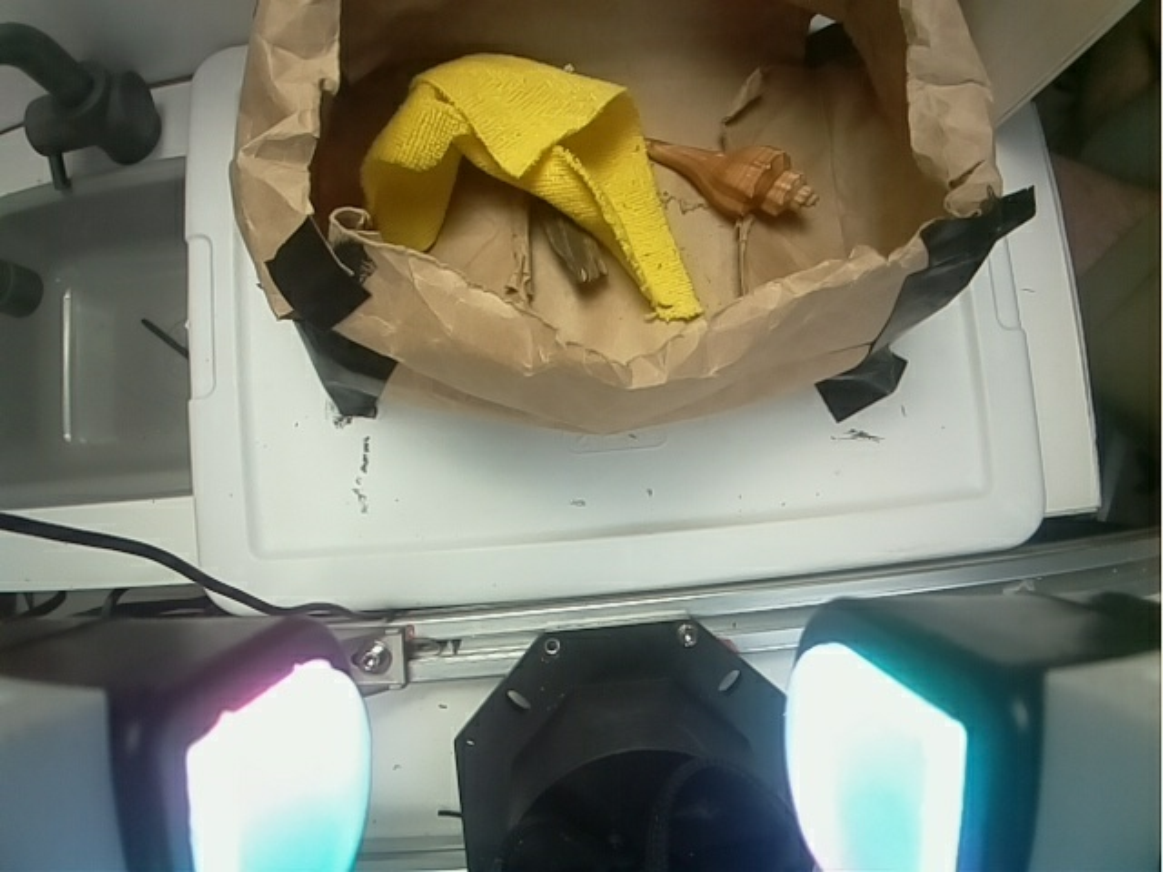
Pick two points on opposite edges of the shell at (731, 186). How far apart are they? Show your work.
Actual size ≈ 2.9 cm
Edge pixels: (730, 216), (733, 151)
Size in pixels = √((733 - 730)² + (216 - 151)²) = 65 px
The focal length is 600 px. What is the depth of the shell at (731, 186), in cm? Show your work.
Depth = focal length · actual size / size in pixels = 600 · 2.9 / 65 = 26.8 cm
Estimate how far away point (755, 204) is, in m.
0.275
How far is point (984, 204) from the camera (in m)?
0.171
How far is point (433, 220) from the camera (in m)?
0.281
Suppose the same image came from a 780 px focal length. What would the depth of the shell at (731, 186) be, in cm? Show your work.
Depth = focal length · actual size / size in pixels = 780 · 2.9 / 65 = 34.8 cm
